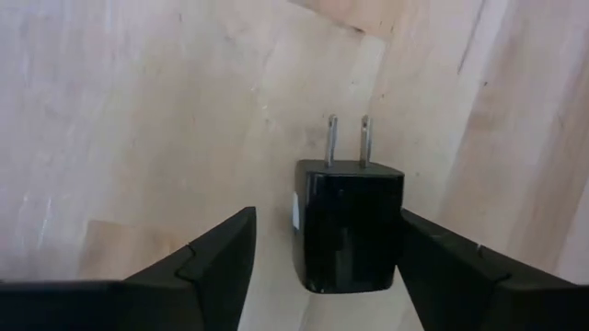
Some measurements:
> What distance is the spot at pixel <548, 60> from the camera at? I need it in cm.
About 16.1 cm.
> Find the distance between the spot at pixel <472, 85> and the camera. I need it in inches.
It's roughly 6.0 in from the lens.
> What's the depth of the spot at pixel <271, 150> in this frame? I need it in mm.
I'd estimate 133 mm.
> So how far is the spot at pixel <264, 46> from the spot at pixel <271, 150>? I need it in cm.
roughly 4.4 cm
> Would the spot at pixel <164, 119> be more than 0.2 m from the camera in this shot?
No
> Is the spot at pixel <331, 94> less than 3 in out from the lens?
No
